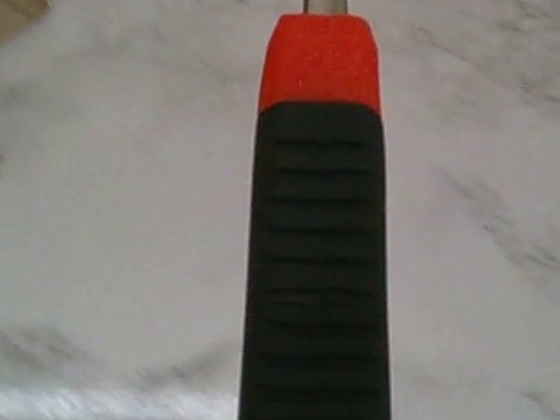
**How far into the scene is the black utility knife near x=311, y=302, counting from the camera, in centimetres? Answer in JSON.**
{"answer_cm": 6.6}

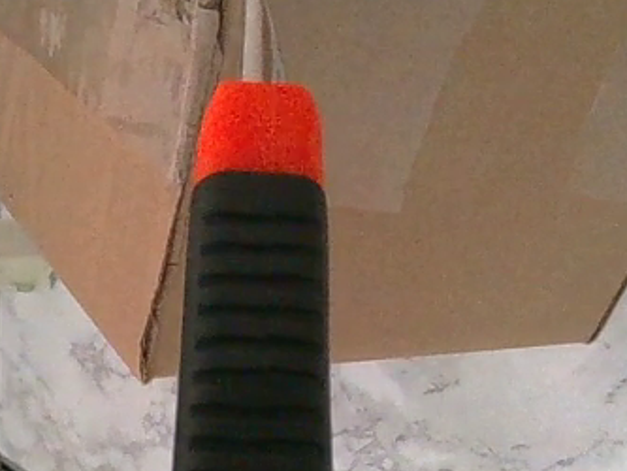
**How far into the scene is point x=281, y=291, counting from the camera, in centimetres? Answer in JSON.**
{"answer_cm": 6.9}

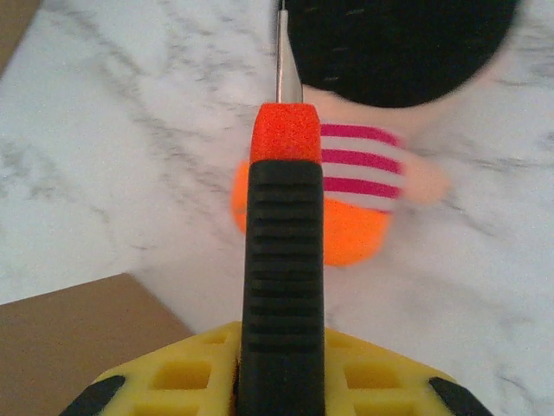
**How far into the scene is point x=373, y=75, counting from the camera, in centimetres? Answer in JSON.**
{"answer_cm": 13.8}

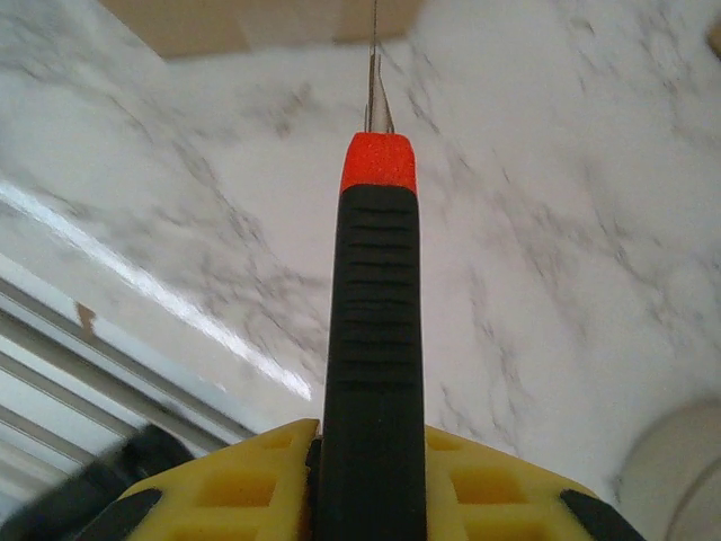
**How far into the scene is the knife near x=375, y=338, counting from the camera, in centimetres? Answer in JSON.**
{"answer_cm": 6.5}

